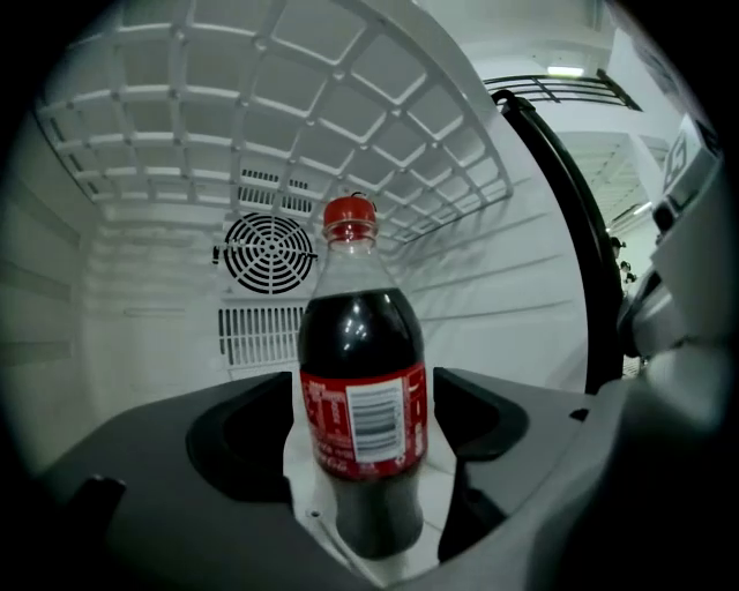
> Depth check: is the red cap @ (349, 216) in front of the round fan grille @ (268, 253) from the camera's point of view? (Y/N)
Y.
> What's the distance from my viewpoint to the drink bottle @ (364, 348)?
About 7.0 cm from the camera.
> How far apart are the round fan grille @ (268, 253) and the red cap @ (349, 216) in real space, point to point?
Estimated: 9.7 cm.
